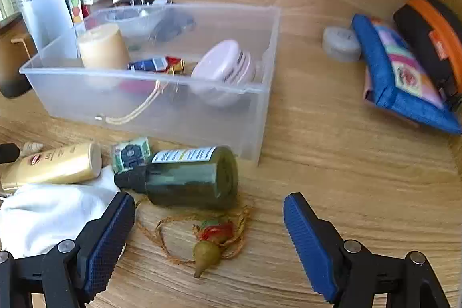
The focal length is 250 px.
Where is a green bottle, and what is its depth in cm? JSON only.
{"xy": [201, 178], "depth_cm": 14.1}
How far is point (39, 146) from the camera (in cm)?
21.2
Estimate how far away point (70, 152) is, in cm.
18.3
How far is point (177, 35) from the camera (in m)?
0.303
